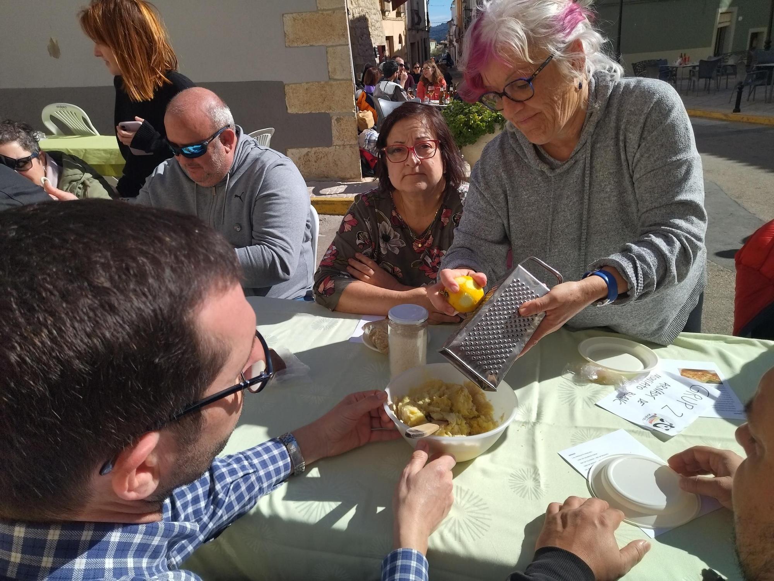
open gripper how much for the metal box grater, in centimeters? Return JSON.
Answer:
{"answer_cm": 10}
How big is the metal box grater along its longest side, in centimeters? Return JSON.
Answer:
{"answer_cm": 23}
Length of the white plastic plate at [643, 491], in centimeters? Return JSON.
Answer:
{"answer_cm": 18}
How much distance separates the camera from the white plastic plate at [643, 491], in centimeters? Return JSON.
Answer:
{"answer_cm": 98}
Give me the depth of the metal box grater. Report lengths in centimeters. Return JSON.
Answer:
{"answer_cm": 110}
